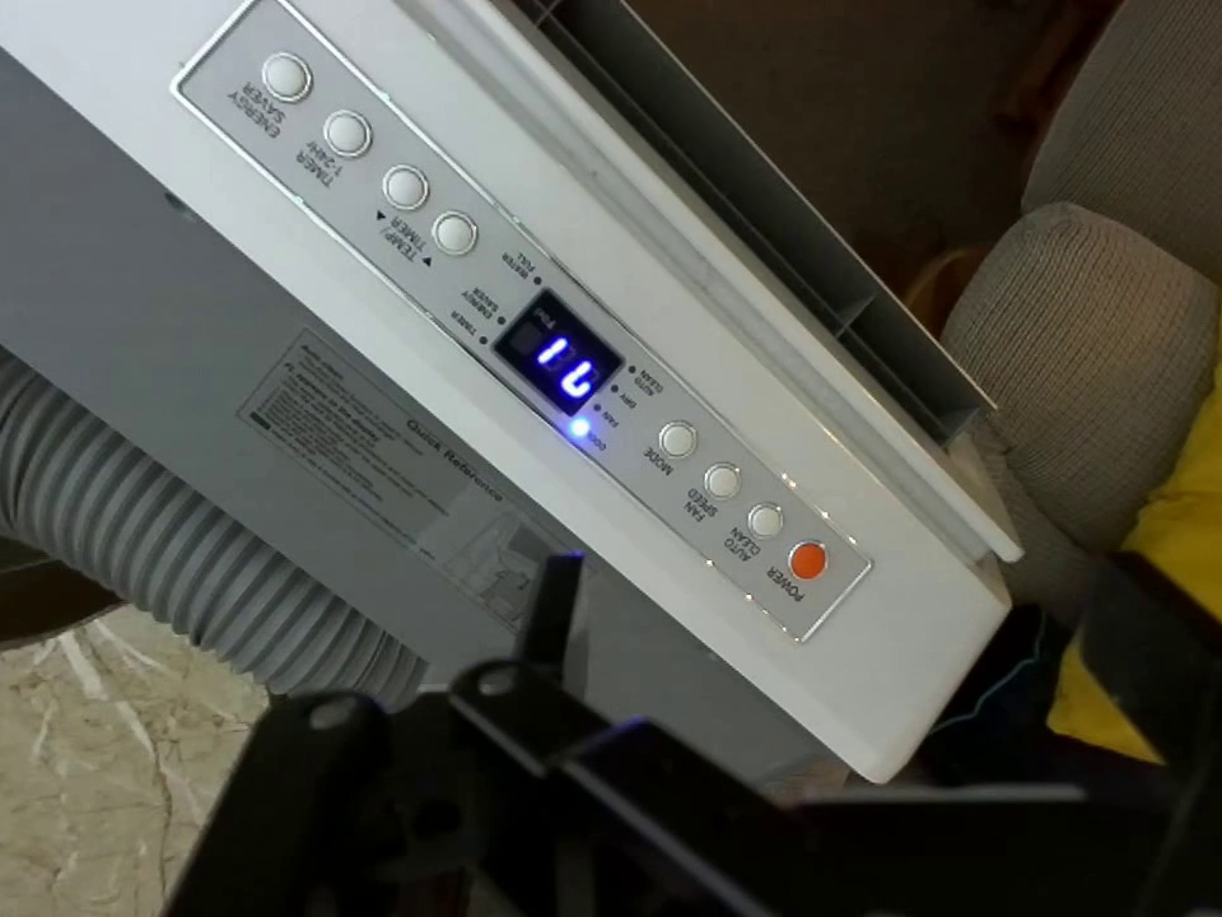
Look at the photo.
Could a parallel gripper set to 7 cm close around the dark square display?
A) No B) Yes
B

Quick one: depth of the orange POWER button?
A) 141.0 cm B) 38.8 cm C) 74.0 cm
B

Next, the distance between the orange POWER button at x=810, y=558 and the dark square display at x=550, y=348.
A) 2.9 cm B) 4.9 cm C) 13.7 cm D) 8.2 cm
C

